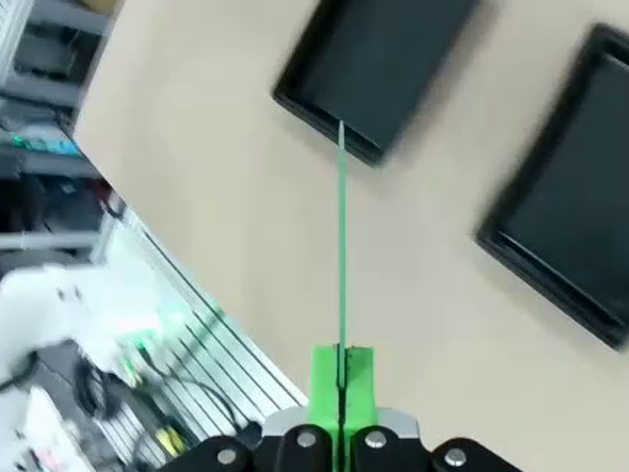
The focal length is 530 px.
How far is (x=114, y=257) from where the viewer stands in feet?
2.75

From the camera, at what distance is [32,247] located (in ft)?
6.35

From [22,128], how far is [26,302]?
5.296 feet

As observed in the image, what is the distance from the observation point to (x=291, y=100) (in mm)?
468

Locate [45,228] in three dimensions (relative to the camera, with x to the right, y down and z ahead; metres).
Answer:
(-1.278, -0.035, 2.246)

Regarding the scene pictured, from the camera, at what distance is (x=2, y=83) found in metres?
1.42

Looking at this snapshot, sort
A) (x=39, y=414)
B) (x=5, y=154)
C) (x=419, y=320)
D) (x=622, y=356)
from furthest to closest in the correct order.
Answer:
(x=5, y=154)
(x=39, y=414)
(x=419, y=320)
(x=622, y=356)

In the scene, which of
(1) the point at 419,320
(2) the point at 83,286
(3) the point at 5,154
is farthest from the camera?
(3) the point at 5,154

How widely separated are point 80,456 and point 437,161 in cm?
98.1

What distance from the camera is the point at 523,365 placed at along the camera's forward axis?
1.220 feet

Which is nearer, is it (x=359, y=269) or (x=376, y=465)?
(x=376, y=465)

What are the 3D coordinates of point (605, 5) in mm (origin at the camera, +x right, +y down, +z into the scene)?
(223, -179, 329)

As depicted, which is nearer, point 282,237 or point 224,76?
point 282,237

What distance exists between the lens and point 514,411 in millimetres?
373

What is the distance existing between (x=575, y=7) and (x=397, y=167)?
0.663 feet

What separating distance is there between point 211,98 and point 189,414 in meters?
0.51

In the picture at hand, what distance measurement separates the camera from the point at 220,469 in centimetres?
9.7

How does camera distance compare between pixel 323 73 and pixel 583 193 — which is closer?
pixel 583 193

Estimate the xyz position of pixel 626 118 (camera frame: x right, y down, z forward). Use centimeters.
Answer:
(22.6, -8.6, 32.4)

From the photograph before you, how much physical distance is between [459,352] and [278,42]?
0.35m

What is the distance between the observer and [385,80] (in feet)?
1.45

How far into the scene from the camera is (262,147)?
1.711ft

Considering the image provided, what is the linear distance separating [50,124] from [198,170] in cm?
181.9
